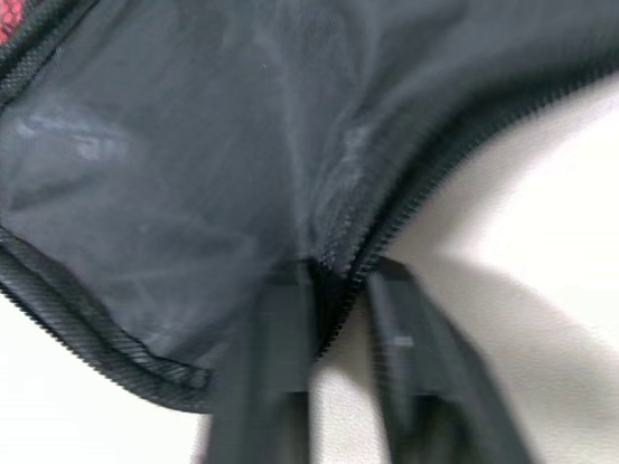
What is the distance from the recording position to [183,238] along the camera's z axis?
0.10 meters

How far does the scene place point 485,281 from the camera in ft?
0.32

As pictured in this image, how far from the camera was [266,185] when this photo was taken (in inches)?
3.96

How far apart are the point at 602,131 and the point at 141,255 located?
4.36 inches

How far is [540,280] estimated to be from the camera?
98 millimetres

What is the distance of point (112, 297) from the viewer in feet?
0.34

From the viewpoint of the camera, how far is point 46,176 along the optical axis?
11.1 cm

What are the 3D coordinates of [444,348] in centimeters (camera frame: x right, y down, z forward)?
(2.1, 1.8, 6.9)

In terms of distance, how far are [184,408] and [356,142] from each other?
70 millimetres

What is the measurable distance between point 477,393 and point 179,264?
2.70 inches

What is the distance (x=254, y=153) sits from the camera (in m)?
0.10

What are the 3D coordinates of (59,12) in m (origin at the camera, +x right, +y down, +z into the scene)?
(-0.068, -0.060, 0.116)

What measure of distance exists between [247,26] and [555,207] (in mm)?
84

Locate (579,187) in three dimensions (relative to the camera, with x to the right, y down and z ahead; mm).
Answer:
(60, -10, 100)

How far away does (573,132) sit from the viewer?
102 mm

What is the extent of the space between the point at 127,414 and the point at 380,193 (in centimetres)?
8.5

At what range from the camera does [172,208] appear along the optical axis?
0.10 metres
